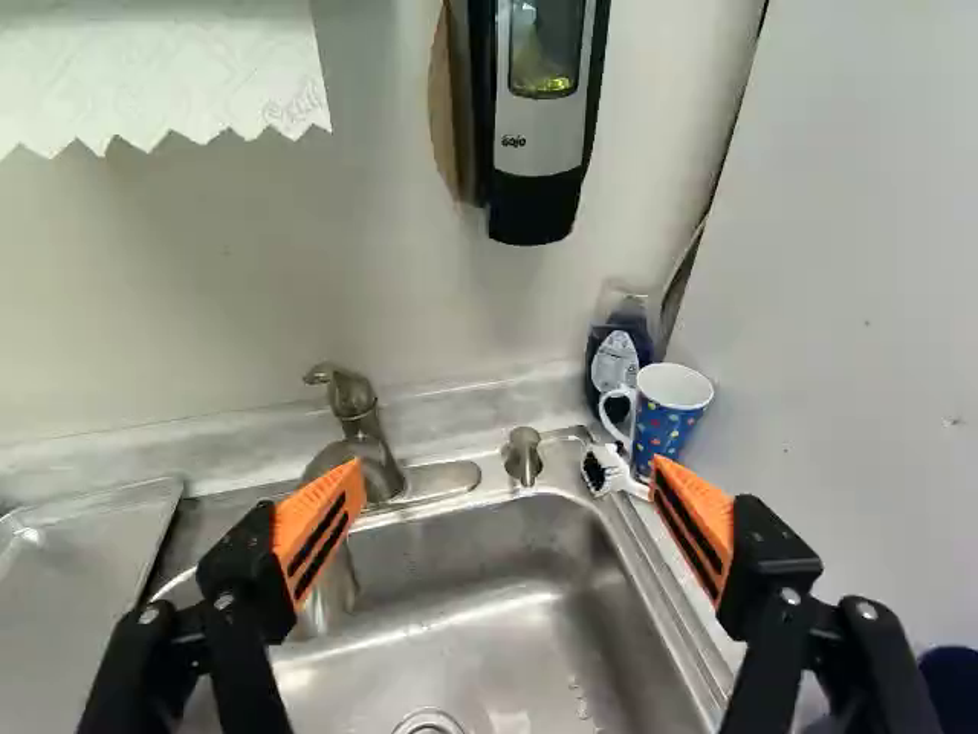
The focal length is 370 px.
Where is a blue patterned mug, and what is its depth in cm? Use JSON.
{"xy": [670, 398], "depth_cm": 43.6}
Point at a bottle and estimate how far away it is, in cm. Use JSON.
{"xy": [619, 350], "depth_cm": 47.6}
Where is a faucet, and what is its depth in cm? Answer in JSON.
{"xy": [352, 396], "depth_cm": 38.0}
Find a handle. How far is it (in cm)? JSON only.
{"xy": [613, 428], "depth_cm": 50.1}
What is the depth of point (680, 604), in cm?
38.0
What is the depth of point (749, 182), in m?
0.358
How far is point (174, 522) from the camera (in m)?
0.457
